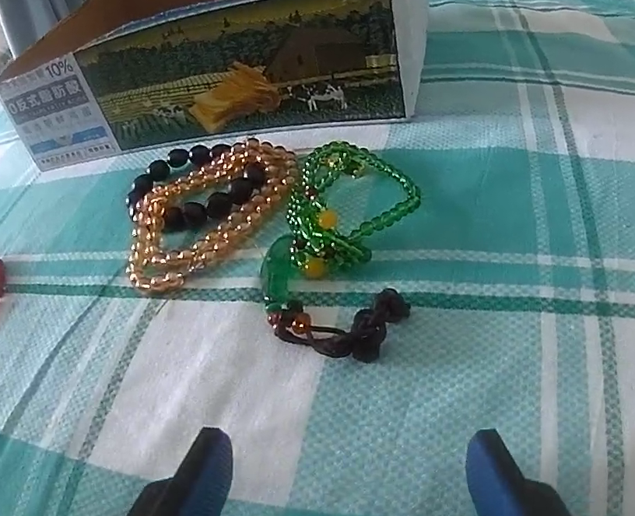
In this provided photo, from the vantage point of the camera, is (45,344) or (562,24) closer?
(45,344)

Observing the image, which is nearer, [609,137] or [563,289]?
[563,289]

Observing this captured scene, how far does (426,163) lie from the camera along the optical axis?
22.5 centimetres

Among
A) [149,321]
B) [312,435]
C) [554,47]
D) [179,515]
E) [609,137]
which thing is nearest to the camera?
[179,515]

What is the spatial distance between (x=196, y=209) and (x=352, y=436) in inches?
5.13

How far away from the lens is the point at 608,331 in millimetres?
144

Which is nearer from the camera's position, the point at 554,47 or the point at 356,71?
the point at 356,71

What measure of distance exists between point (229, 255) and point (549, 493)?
160mm

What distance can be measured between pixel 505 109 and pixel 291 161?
0.124m

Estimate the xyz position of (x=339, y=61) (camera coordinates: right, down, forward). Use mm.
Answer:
(10, -102, 233)

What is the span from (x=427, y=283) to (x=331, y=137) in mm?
117

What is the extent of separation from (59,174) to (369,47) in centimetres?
23.0

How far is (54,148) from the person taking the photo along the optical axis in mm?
301

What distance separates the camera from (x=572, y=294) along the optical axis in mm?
157

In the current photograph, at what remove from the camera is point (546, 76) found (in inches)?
10.64

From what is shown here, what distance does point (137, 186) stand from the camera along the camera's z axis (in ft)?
0.812

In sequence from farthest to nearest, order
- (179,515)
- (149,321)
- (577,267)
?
(149,321) > (577,267) > (179,515)

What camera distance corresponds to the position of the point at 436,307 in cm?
16.6

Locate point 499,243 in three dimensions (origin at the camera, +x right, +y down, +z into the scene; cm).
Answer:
(7.2, -0.7, 18.1)

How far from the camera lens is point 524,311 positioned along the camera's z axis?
0.157m

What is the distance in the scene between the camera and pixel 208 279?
0.199m

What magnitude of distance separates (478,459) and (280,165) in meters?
0.176

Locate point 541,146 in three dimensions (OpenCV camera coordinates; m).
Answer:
(0.112, -0.059, 0.220)
